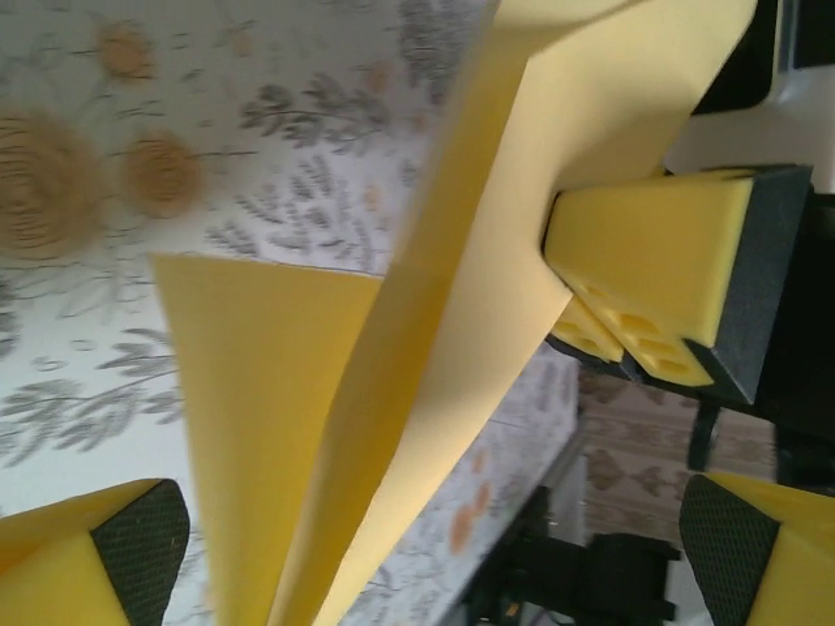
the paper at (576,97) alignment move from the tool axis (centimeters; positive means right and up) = [+2.7, +6.7]
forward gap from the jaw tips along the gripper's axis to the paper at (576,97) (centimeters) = 3.3
